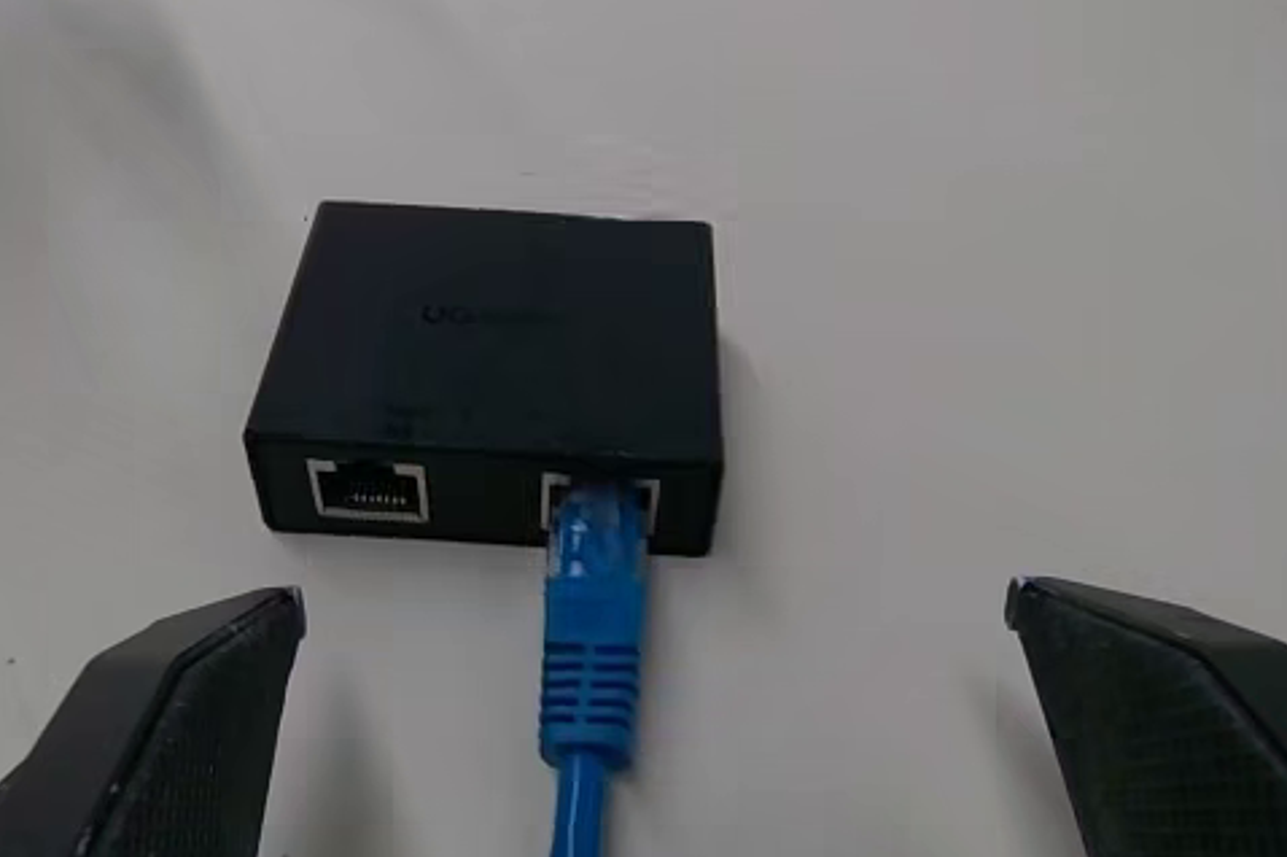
- Tell me how wide the small black box at x=472, y=359 is. Give it in centimetres. Just the number.
= 5.4
